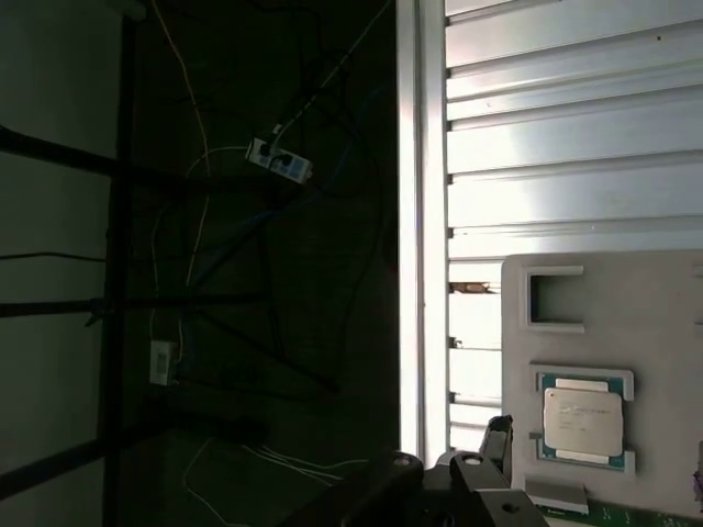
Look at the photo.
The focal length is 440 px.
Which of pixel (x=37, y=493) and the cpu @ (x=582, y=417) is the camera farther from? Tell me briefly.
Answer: Farther: pixel (x=37, y=493)
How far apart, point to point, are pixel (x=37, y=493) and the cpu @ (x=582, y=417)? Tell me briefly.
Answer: Around 159.7 centimetres, point to point.
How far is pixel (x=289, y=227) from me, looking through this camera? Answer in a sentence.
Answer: The depth is 120.7 centimetres.
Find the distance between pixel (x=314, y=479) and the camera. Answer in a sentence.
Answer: It's roughly 116.4 centimetres from the lens.
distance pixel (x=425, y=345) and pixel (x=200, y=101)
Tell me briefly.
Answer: Estimated: 129.1 centimetres.
